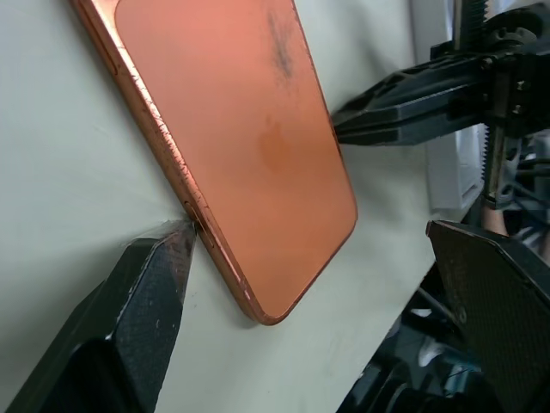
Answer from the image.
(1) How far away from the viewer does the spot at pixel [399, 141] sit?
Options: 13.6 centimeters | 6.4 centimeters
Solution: 13.6 centimeters
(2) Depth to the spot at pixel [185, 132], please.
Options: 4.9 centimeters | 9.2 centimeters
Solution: 9.2 centimeters
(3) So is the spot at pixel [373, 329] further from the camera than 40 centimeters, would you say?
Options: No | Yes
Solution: No
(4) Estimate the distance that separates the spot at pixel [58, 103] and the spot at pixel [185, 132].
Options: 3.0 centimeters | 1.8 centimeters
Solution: 3.0 centimeters
